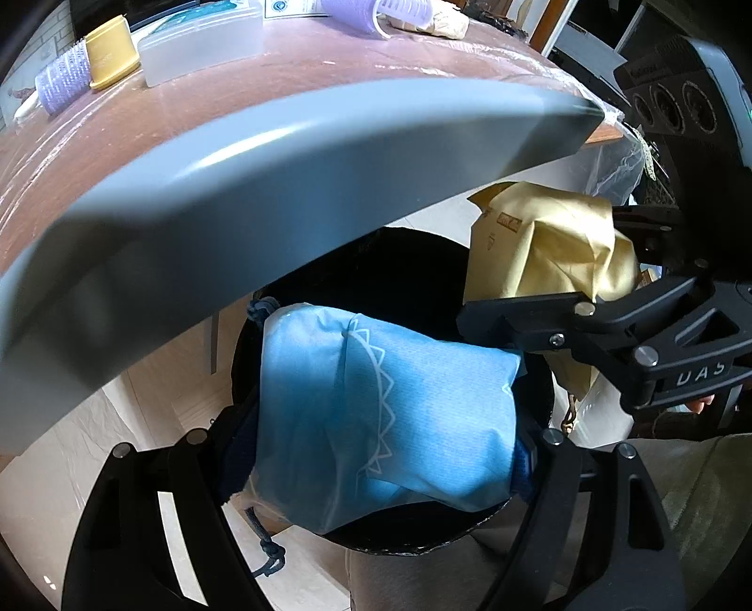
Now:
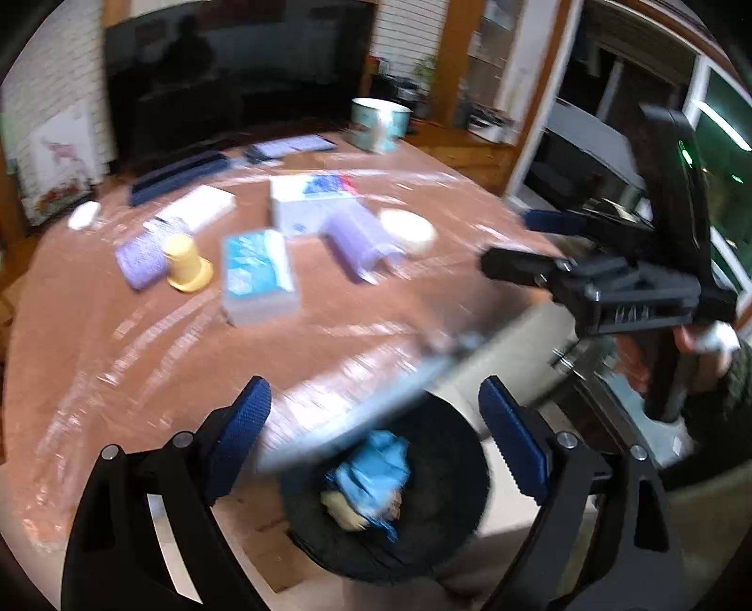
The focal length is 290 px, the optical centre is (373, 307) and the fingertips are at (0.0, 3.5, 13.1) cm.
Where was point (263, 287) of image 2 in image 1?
[208, 13]
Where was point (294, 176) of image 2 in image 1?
out of view
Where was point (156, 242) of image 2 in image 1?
[80, 50]
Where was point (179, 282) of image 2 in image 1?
[98, 76]
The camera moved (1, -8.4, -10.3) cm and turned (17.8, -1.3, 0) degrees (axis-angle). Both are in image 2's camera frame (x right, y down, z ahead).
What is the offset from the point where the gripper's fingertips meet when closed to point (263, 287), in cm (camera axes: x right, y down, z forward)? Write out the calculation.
Same point in image 1: (208, 13)
Lens distortion: too large to triangulate
Estimated depth ~ 19.2 cm
Right of the camera ~ -7.7 cm
Down from the camera ~ -1.4 cm
Offset = (right, down, depth) - fingertips = (-7.7, -1.4, 19.2) - (0.0, 3.5, 13.1) = (-7.7, -4.9, 6.1) cm
If I closed now, would that point be between the fingertips? no
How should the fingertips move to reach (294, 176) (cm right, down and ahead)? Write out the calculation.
Same point in image 1: out of view, so can't triangulate
Estimated depth ~ 25.9 cm
Right of the camera ~ -7.8 cm
Down from the camera ~ -13.0 cm
Offset = (right, down, depth) - fingertips = (-7.8, -13.0, 25.9) - (0.0, 3.5, 13.1) = (-7.8, -16.5, 12.8) cm
If I closed now, would that point be between the fingertips? no
